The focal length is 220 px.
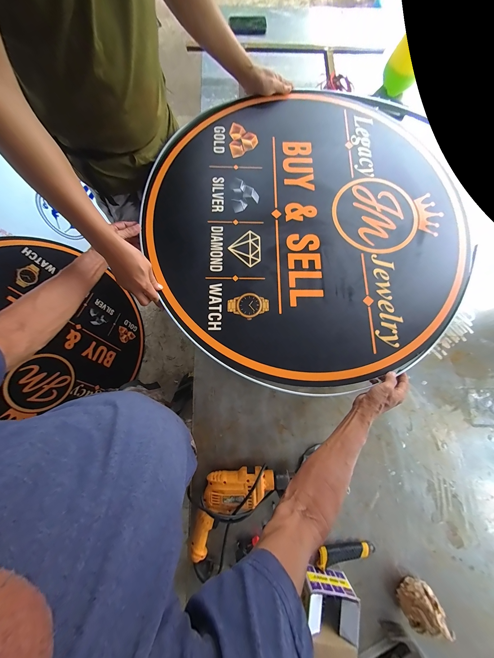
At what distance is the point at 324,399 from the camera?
657 millimetres

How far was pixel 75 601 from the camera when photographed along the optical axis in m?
0.140

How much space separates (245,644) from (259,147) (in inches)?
36.29

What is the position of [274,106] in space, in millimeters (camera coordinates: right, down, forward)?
(86, -693, 672)

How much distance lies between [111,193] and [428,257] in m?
0.934

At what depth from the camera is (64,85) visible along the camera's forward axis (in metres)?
0.416

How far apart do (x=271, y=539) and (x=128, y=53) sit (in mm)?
867

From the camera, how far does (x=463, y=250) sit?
0.581 m

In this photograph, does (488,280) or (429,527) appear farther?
(488,280)

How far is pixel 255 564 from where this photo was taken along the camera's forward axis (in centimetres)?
23.9

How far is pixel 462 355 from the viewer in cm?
68.0

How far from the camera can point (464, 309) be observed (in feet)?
2.304

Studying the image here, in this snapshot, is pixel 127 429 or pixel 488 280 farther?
pixel 488 280

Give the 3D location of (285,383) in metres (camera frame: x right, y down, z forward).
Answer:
(0.088, 0.127, 0.501)

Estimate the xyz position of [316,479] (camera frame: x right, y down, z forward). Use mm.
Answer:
(121, 261, 374)

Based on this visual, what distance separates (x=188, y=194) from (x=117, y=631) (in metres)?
0.735

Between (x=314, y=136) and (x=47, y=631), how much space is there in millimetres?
924

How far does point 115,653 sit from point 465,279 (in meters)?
0.852

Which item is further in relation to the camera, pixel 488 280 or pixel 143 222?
pixel 488 280

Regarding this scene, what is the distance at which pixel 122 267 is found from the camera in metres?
0.460

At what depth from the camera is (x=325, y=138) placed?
2.119 ft

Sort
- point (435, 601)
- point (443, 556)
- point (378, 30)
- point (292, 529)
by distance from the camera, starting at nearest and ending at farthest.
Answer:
point (292, 529) → point (435, 601) → point (443, 556) → point (378, 30)

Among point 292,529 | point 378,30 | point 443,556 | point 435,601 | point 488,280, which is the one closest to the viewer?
point 292,529
